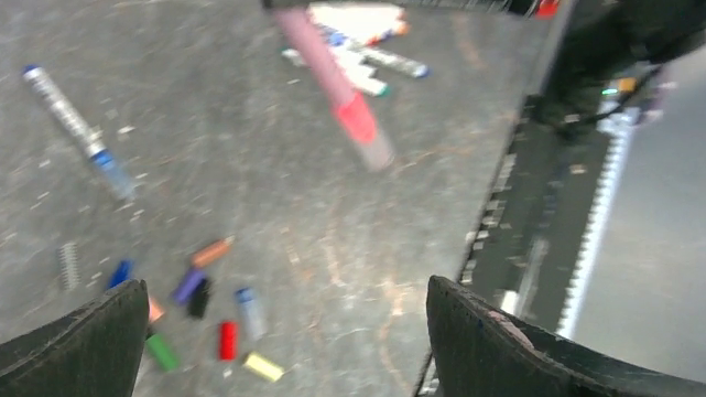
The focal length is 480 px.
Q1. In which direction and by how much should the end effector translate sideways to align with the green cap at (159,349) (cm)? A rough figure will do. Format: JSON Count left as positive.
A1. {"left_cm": 10}

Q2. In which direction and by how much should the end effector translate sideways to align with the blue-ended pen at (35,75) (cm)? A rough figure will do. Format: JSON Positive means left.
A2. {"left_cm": 21}

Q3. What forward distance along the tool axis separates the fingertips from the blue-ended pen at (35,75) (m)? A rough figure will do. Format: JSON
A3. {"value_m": 0.26}

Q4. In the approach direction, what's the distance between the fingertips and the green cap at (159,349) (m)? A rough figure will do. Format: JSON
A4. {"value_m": 0.08}

